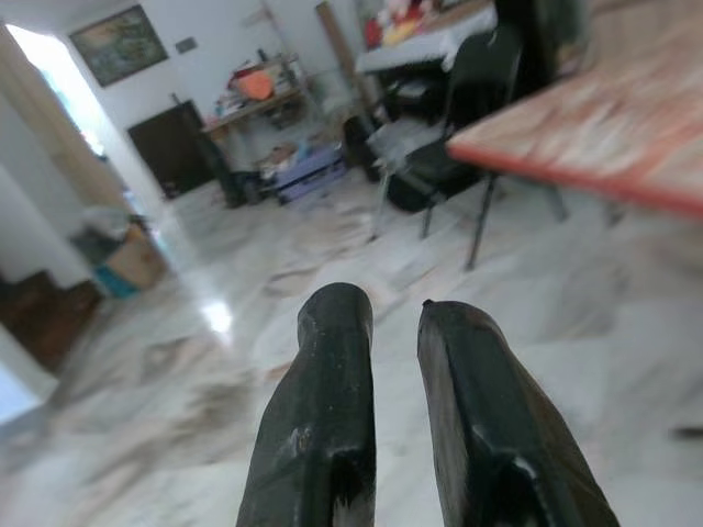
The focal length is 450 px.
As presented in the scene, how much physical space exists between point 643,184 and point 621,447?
779 millimetres

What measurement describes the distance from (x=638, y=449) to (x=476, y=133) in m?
0.75

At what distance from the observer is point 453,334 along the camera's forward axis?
0.08m

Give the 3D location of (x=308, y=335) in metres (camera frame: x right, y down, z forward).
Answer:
(-0.009, 0.013, 0.082)

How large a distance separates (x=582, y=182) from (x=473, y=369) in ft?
1.48

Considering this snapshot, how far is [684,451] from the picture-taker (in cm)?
88.2

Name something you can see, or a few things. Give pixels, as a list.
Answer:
- pale marble floor (221,363)

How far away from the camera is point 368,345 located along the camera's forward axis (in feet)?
0.26

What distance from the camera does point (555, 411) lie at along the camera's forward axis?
68mm

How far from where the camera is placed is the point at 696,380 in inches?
39.83

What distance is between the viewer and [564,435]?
65 mm

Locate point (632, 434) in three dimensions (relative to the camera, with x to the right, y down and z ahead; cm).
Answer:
(60.3, 37.1, 95.0)

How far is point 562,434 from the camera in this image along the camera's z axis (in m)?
0.07

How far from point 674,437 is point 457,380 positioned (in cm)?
111.9

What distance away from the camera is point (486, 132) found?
68.6 cm
